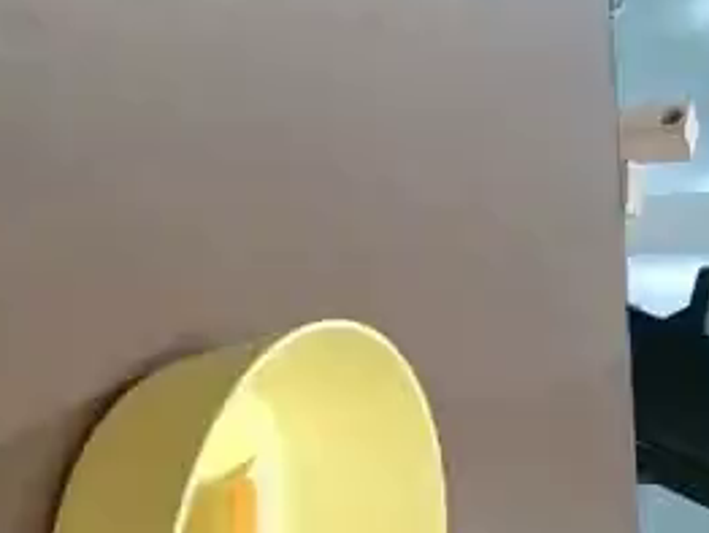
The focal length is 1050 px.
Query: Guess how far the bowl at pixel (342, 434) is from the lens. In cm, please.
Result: I'd say 28.0 centimeters.
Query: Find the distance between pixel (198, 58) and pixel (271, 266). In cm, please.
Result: 6.1 centimeters
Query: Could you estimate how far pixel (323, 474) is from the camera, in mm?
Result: Pixel (323, 474) sits about 286 millimeters away.
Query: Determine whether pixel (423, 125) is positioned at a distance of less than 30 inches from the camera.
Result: yes
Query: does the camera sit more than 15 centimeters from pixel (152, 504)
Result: yes
